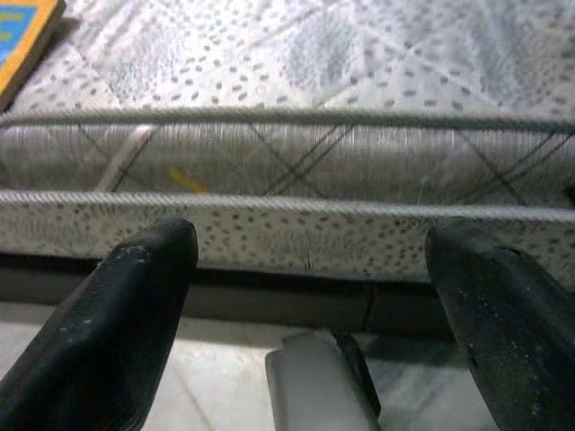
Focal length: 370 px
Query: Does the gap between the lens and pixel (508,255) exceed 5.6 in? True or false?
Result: False.
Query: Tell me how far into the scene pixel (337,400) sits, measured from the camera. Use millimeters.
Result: 235 mm.
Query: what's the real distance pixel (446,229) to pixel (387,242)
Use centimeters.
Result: 22.7 cm.
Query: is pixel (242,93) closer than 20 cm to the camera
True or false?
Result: False.
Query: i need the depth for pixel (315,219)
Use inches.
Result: 11.6 in.
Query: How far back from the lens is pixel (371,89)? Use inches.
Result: 10.2 in.
